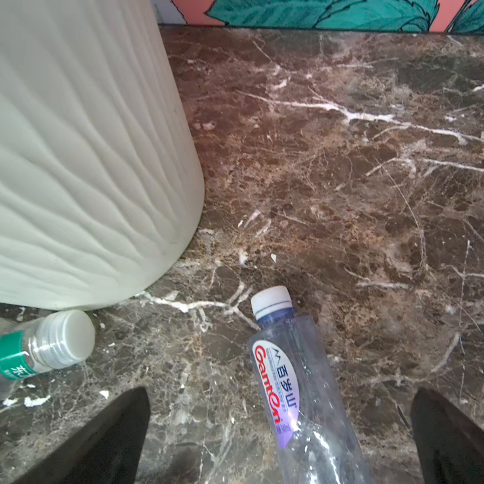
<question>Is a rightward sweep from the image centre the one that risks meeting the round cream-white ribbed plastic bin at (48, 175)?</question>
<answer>no</answer>
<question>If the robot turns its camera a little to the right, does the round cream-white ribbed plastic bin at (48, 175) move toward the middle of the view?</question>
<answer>no</answer>
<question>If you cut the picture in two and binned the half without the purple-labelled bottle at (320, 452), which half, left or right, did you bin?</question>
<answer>left</answer>
